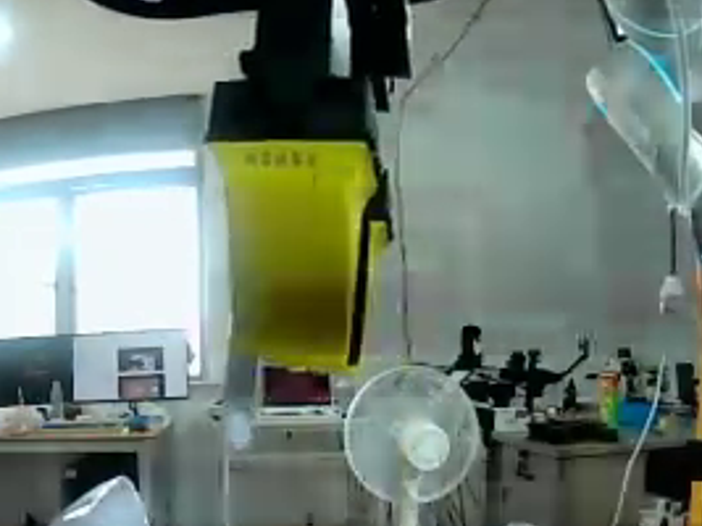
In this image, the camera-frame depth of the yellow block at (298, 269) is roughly 9.2 cm.
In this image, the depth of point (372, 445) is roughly 123.4 cm.
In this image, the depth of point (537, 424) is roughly 169.0 cm.
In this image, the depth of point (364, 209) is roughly 9.3 cm.
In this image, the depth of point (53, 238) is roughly 284.3 cm.
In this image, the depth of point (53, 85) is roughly 262.2 cm.
